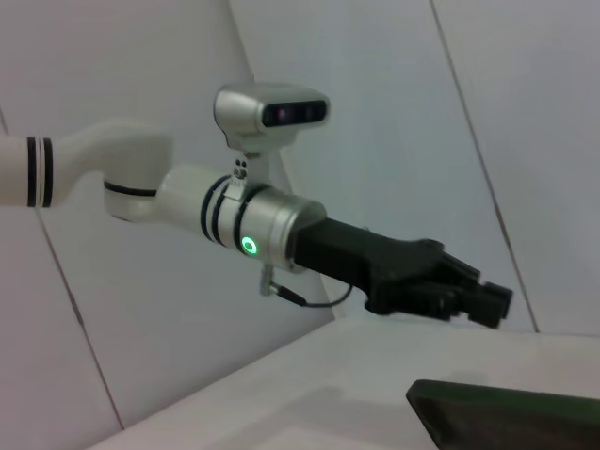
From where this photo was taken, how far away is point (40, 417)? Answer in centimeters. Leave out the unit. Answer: 73
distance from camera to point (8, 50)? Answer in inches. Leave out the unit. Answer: 29
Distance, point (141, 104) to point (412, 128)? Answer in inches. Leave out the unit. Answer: 15
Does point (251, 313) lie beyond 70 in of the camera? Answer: nope
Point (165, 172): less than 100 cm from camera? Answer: yep
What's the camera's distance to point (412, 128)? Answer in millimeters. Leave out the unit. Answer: 698
